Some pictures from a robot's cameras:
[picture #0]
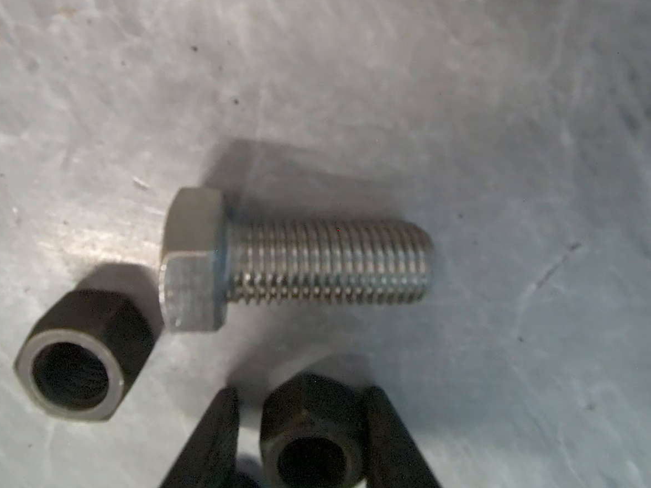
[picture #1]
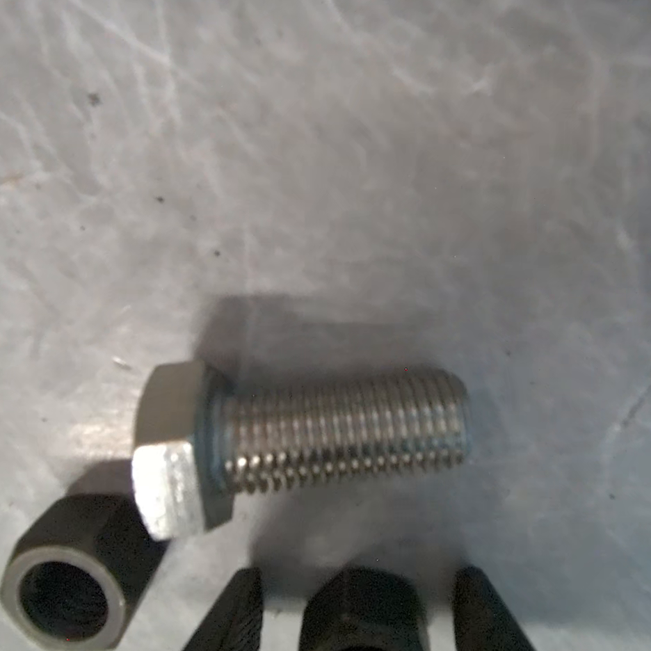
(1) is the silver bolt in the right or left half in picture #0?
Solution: left
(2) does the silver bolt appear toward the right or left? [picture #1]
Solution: left
